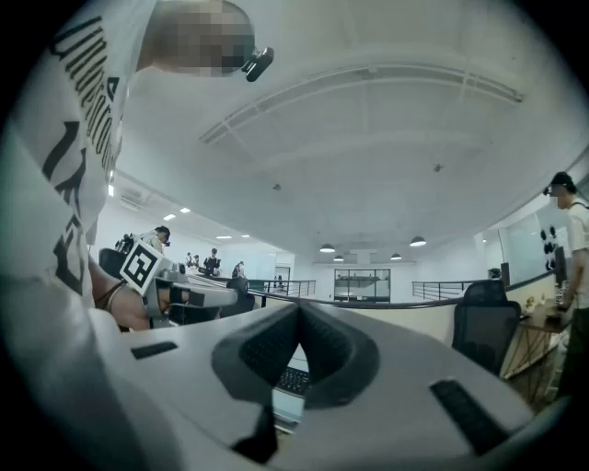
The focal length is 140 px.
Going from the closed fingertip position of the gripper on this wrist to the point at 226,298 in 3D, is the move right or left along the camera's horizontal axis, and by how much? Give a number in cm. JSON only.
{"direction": "left", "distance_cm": 11.6}

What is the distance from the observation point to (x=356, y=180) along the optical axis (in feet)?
10.871

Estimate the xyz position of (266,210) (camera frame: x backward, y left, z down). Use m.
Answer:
(-3.996, 0.958, -0.685)

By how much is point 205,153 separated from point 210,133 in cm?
46.1

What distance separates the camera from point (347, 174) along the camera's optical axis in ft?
10.335

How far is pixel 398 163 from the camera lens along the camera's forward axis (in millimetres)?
2538

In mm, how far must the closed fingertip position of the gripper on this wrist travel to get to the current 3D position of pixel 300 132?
2900

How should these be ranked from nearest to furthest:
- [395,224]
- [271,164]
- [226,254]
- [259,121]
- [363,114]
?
1. [363,114]
2. [259,121]
3. [271,164]
4. [395,224]
5. [226,254]

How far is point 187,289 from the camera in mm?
181

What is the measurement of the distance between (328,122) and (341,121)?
9.51 inches

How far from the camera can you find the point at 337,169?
305.4cm

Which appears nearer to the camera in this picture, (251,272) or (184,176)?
(184,176)

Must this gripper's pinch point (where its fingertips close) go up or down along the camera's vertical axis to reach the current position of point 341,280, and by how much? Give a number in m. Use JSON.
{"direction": "down", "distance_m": 2.328}

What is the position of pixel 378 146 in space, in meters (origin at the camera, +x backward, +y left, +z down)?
(-2.291, -1.603, -1.743)

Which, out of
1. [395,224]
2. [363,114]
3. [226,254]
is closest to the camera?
[363,114]

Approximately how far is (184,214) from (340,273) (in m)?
7.585

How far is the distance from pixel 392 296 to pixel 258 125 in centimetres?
853.6

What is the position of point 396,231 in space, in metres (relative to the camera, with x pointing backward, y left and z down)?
(-5.515, -4.397, -0.088)

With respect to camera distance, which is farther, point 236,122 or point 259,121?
point 259,121

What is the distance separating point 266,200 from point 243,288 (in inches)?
121.06

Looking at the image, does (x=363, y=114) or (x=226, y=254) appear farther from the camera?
(x=226, y=254)

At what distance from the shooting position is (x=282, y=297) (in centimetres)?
125.8

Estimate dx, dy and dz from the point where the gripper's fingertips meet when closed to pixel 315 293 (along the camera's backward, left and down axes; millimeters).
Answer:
(-6348, -809, 2931)

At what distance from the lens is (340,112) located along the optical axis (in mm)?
1806

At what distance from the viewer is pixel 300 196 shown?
4114 mm

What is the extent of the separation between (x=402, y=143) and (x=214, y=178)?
3.938 m

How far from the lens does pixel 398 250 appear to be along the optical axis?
6.254 metres
